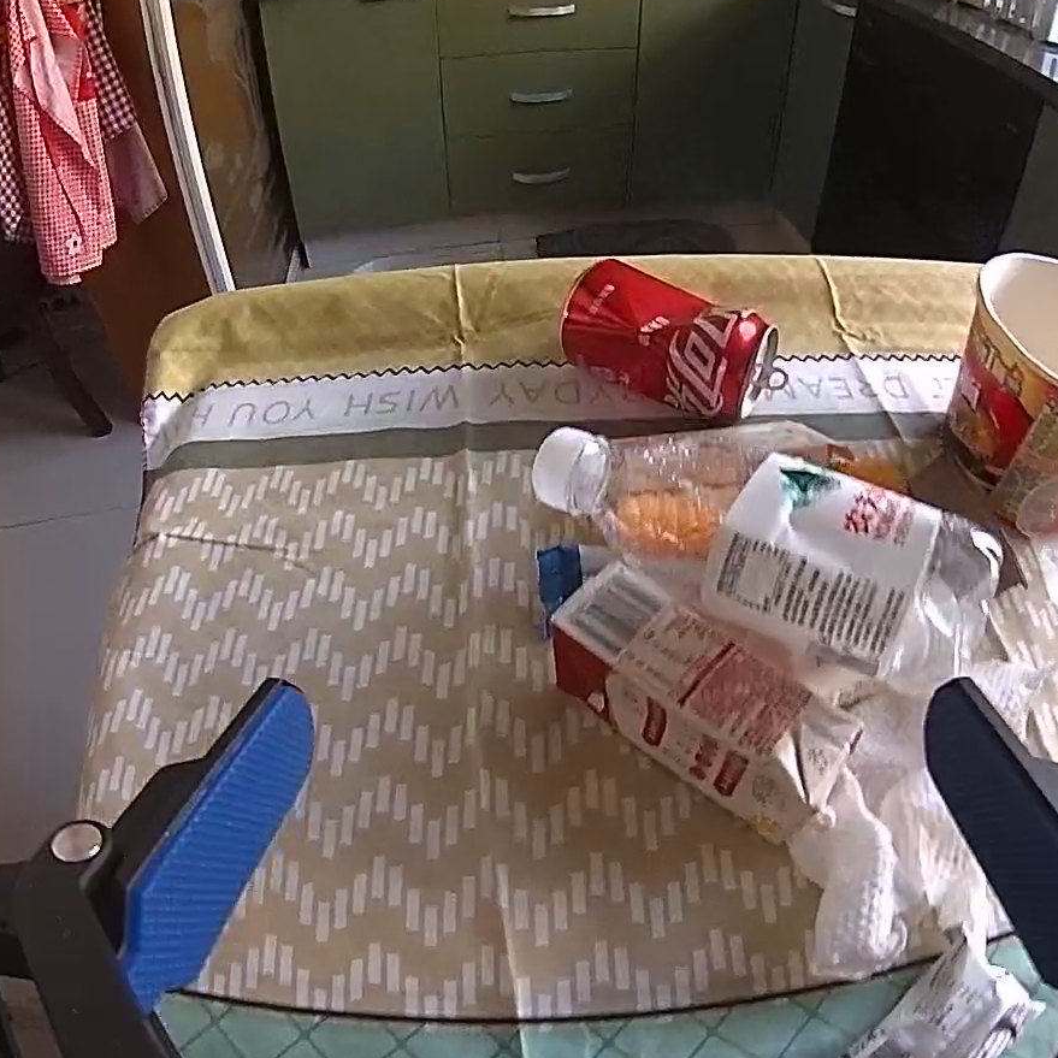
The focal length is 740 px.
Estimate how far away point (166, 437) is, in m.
0.39
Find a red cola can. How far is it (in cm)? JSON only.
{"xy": [667, 338], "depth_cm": 37.0}
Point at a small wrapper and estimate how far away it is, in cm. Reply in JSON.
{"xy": [926, 1048], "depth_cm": 17.5}
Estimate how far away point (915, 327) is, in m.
0.47
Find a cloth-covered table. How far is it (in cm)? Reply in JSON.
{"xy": [406, 730], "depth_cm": 28.2}
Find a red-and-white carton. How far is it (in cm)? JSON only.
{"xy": [703, 699], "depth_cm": 23.8}
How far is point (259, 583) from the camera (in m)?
0.32
